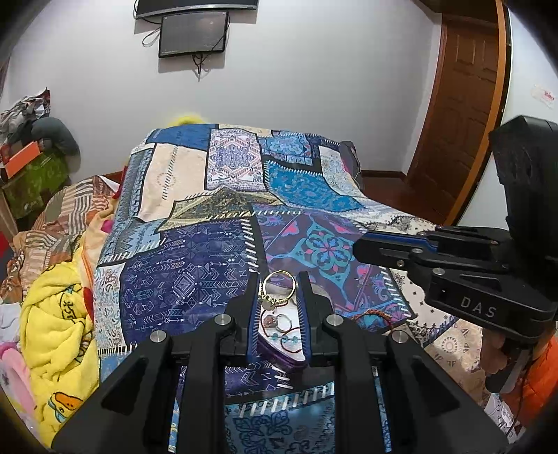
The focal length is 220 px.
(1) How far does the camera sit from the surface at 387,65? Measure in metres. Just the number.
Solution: 1.244
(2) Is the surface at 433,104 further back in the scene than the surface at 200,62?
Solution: Yes.
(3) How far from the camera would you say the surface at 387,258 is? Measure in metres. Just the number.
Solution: 0.123
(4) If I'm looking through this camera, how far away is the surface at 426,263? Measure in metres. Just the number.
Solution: 0.094
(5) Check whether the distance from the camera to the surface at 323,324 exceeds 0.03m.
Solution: Yes.
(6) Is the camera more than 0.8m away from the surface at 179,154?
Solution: No.
